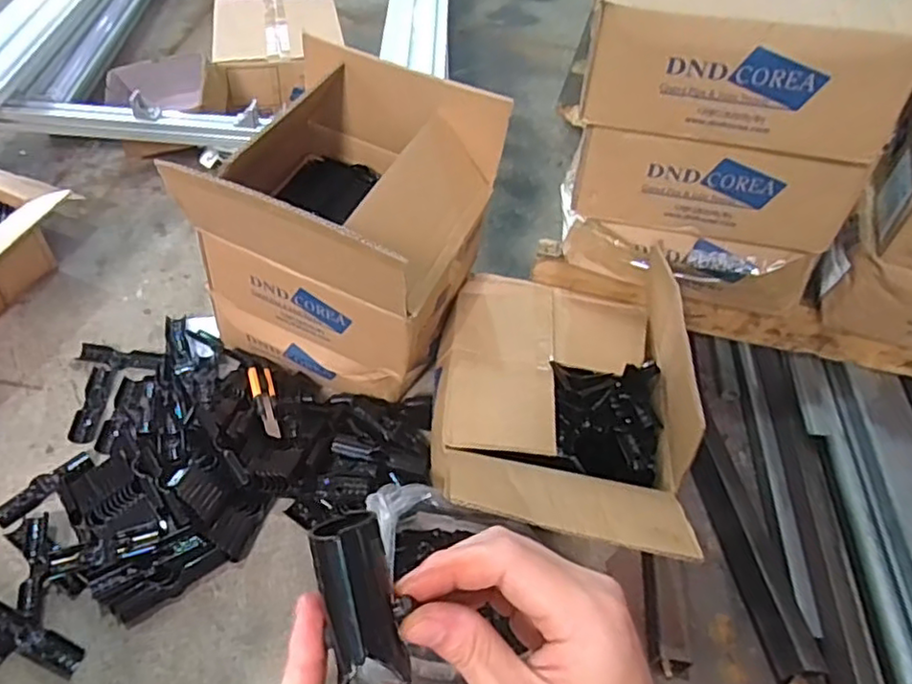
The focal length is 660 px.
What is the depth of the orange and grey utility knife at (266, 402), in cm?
92.4
